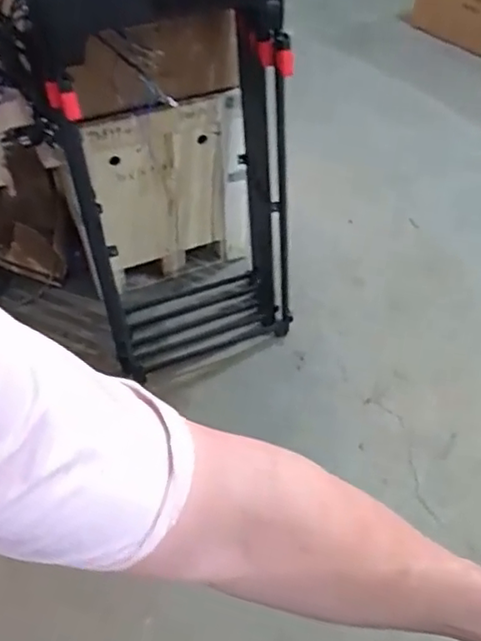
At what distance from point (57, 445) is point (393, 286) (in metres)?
1.801

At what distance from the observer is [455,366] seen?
1841mm

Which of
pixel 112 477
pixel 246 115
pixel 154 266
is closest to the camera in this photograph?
pixel 112 477

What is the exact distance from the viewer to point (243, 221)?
6.512ft

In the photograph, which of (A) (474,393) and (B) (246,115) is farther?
(A) (474,393)

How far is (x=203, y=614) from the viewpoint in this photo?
1.352 metres

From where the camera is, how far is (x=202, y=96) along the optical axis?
1665 millimetres

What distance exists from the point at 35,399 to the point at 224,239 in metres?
1.870

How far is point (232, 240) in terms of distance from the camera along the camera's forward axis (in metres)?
2.112

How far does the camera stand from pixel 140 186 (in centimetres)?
175.7

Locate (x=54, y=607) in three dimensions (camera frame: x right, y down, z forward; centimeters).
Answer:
(-39.2, 60.7, 134.2)

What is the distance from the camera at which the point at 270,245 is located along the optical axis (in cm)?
176.5

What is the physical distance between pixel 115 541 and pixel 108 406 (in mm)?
66

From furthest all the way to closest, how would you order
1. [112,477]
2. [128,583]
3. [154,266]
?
[154,266], [128,583], [112,477]

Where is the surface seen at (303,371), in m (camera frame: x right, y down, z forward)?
(0.185, 0.149, 1.809)

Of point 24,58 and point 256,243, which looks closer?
point 24,58

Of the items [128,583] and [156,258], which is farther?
[156,258]

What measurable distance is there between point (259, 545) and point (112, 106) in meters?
1.543

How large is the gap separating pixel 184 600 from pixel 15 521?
1.197 metres

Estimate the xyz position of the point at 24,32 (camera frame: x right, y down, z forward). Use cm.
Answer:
(-46.6, -62.3, 135.0)

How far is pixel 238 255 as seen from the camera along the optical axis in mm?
2133

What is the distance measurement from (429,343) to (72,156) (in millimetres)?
1158

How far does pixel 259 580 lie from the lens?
0.392 metres
